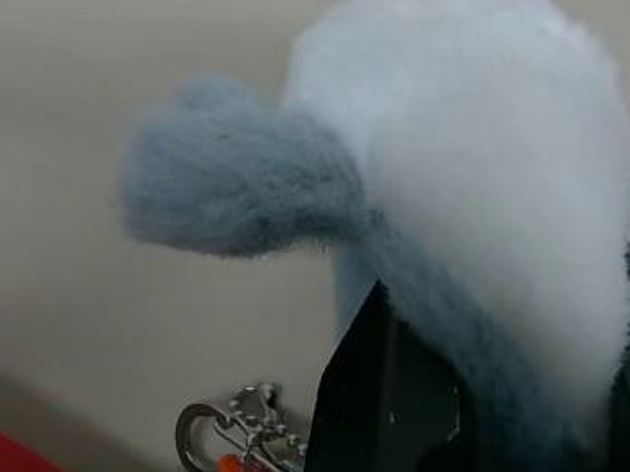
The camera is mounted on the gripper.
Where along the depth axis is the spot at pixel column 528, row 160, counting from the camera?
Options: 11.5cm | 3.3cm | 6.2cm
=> 6.2cm
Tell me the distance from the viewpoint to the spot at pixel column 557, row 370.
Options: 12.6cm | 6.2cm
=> 6.2cm
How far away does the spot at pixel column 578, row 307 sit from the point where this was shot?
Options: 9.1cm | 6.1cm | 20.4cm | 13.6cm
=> 6.1cm
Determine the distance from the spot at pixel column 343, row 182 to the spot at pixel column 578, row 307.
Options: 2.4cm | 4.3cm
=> 2.4cm
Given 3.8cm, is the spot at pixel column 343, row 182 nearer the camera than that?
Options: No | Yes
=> No
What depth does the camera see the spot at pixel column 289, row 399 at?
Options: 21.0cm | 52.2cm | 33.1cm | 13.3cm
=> 13.3cm
